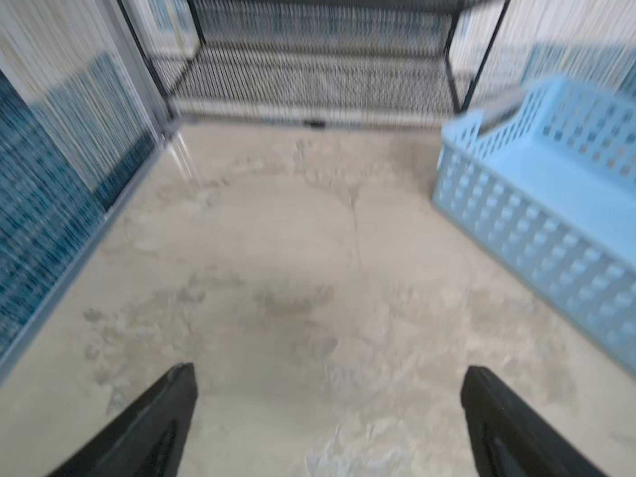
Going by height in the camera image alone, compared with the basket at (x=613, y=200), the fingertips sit lower.
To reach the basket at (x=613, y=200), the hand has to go right.
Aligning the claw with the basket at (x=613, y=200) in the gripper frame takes 301 millimeters right and 49 millimeters down.
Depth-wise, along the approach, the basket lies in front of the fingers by 229 millimeters.
